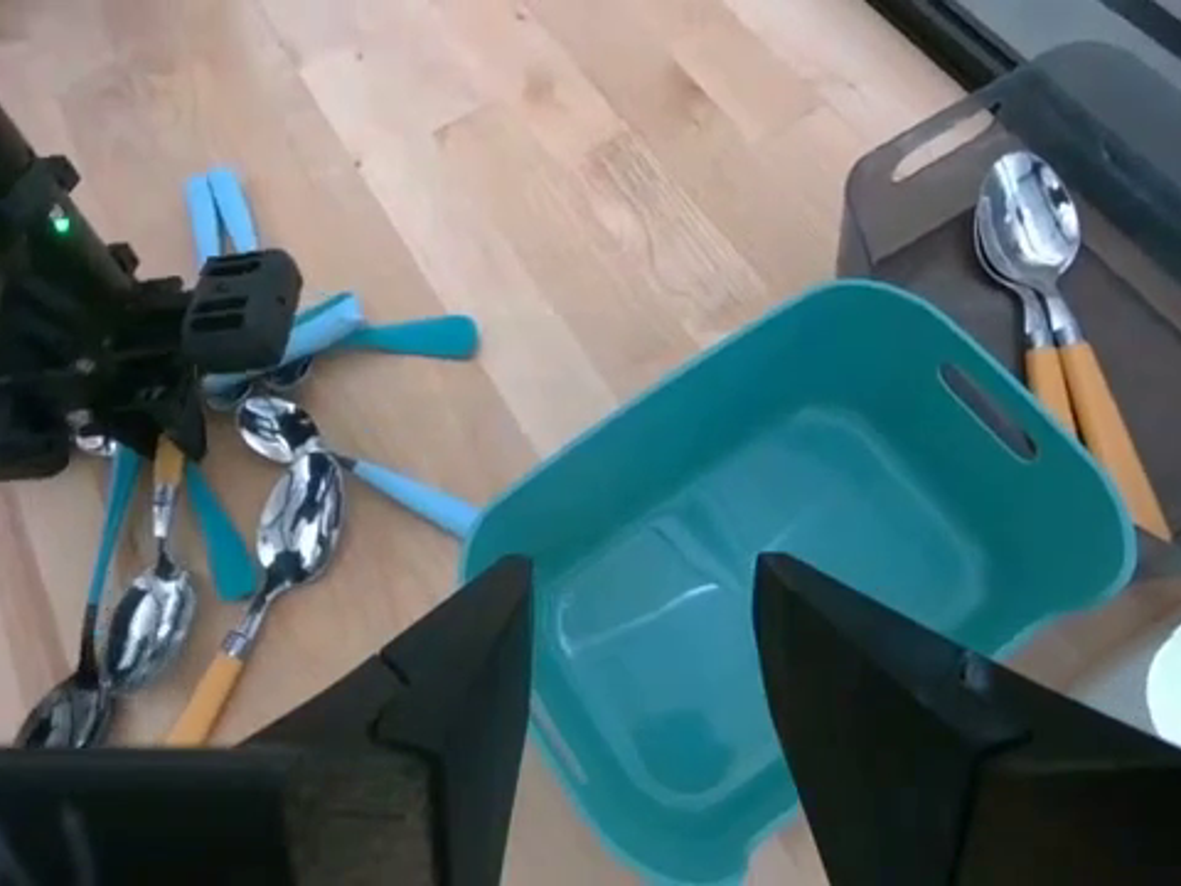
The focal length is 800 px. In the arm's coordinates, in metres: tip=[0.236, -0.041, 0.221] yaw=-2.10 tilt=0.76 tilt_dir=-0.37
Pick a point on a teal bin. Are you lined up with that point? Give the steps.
Teal bin: pixel (842, 444)
Spot straight below the gripper: (672, 713)
Gap right in the image ≈ 0.081 m
Gap up in the image ≈ 0.115 m
Image right, in the arm's axes = (cos(yaw), sin(yaw)) = (cos(-2.10), sin(-2.10)) = (-0.505, -0.863)
Image up, in the arm's axes = (-sin(yaw), cos(yaw)) = (0.863, -0.505)
Move = gap right × image right + gap up × image up = 0.081 × (-0.505, -0.863) + 0.115 × (0.863, -0.505) = (0.058, -0.128) m
Goal = tip + move = (0.236, -0.041) + (0.058, -0.128) = (0.294, -0.169) m
Distance to move = √(0.058² + (-0.128)²) = 0.141 m
Lined up (within 0.02 m)? 0.141 ≥ 0.02, so no
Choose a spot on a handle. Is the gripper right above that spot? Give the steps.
Handle: pixel (1105, 431)
Spot straight below the gripper: (672, 713)
Gap right in the image ≈ 0.185 m
Gap up in the image ≈ 0.109 m
Image right, in the arm's axes = (cos(yaw), sin(yaw)) = (cos(-2.10), sin(-2.10)) = (-0.505, -0.863)
Image up, in the arm's axes = (-sin(yaw), cos(yaw)) = (0.863, -0.505)
Move = gap right × image right + gap up × image up = 0.185 × (-0.505, -0.863) + 0.109 × (0.863, -0.505) = (0.001, -0.215) m
Goal = tip + move = (0.236, -0.041) + (0.001, -0.215) = (0.237, -0.256) m
Distance to move = √(0.001² + (-0.215)²) = 0.215 m
Lined up (within 0.02 m)? 0.215 ≥ 0.02, so no
